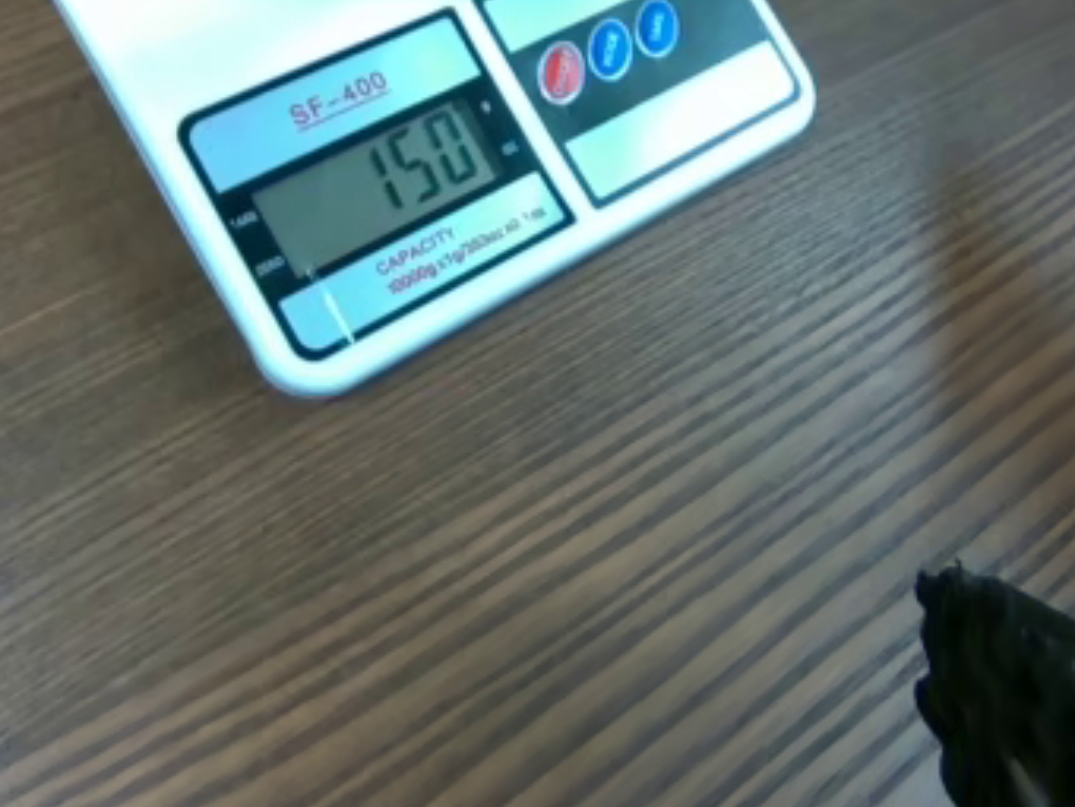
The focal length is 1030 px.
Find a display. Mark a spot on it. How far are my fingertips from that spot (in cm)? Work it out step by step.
Where the fingertips would meet: pixel (456, 622), depth: about 9.5 cm
Display: pixel (412, 166), depth: about 21.8 cm
Ahead = object depth - fingertip depth = 21.8 - 9.5 = 12.3 cm
Right of the fingertips: about -1.0 cm
Down from the fingertips: about -5.3 cm
Total distance = sqrt(ahead^2 + right^2 + down^2) = sqrt(12.3^2 + (-1.0)^2 + (-5.3)^2) = 13.4 cm
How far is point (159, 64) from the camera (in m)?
0.208
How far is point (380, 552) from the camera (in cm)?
20.9
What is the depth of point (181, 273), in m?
0.219
